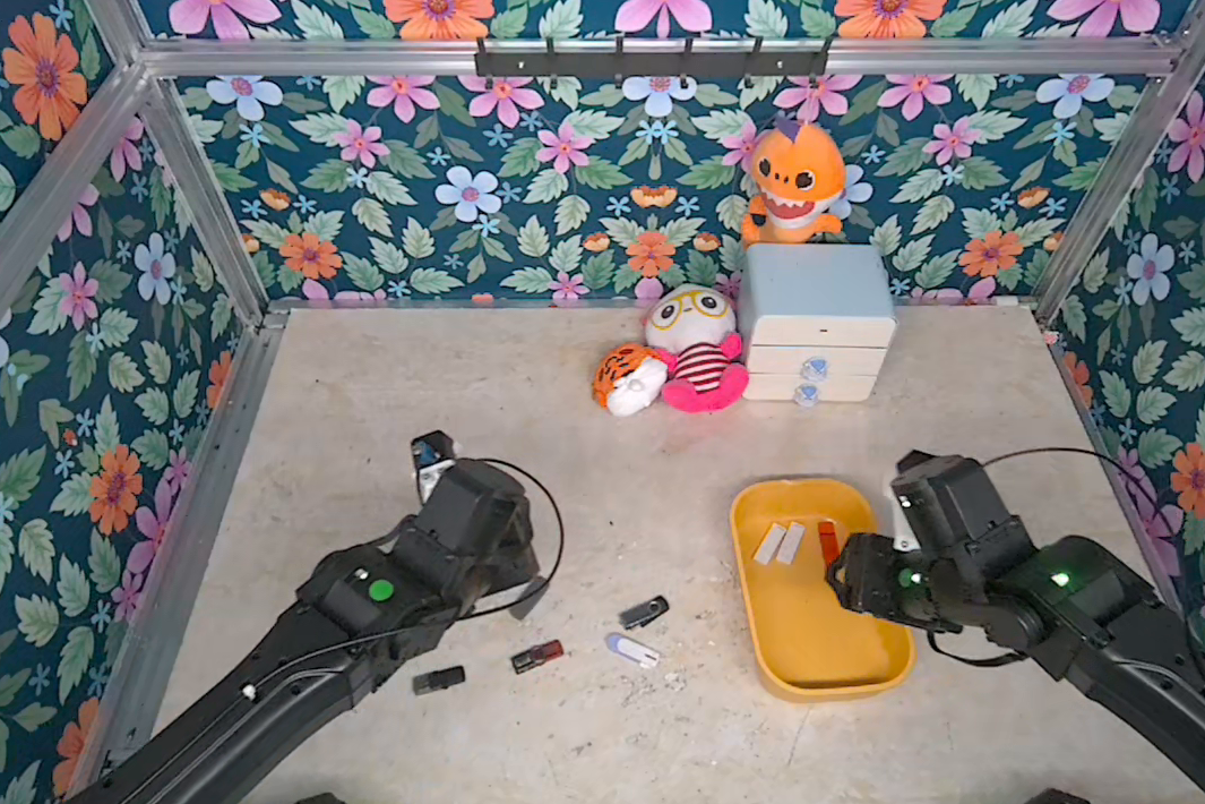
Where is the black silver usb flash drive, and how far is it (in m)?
(644, 612), 0.923 m
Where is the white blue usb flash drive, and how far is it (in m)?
(625, 647), 0.897 m
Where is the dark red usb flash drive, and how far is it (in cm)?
(533, 657), 89.1 cm
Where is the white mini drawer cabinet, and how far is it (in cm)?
(819, 316), 100.6 cm
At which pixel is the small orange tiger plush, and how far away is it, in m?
(627, 378), 1.063 m
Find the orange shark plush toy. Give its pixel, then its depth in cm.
(797, 179), 98.3 cm
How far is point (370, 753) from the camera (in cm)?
83.5
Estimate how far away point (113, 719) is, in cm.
90.4
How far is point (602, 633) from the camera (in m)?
0.913
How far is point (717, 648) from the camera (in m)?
0.909
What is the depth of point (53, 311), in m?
0.853
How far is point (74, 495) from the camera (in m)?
0.885
